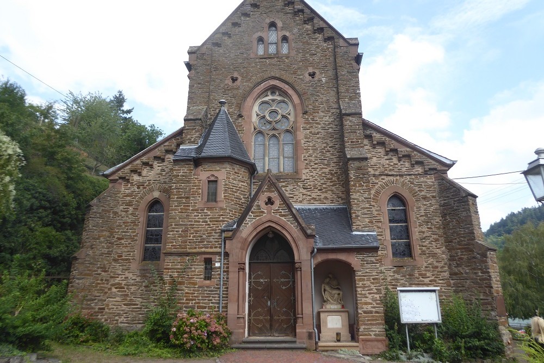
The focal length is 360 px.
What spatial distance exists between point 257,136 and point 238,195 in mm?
4010

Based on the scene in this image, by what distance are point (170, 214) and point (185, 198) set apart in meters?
0.81

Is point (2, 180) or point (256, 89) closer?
point (2, 180)

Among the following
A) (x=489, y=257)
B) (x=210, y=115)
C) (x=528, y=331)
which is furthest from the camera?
(x=210, y=115)

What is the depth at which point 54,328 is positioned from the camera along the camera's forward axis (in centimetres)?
958

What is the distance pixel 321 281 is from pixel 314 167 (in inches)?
186

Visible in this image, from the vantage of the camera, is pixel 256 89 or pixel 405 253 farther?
pixel 256 89

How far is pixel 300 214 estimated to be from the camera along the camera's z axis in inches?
535

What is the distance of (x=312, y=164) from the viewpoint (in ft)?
51.2

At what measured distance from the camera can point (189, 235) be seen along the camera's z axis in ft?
42.2

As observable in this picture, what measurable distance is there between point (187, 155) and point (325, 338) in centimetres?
829

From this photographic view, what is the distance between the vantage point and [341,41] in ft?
56.1

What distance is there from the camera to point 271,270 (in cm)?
1284

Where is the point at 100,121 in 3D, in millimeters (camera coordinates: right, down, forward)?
(-18932, -6622, 40062)

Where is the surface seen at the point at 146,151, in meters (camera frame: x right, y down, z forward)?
(-5.60, -1.33, 16.09)

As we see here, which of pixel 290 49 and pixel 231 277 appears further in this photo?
pixel 290 49

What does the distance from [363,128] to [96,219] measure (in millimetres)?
11854

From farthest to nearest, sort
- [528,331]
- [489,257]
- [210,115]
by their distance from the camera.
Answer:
1. [210,115]
2. [489,257]
3. [528,331]

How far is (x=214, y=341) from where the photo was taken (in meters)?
10.7

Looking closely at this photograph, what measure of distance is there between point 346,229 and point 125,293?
8.99 m

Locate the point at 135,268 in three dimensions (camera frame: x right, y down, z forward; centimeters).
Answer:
(-548, 350, 1455)

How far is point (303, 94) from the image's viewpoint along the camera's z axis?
1664 centimetres

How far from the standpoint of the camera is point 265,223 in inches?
484
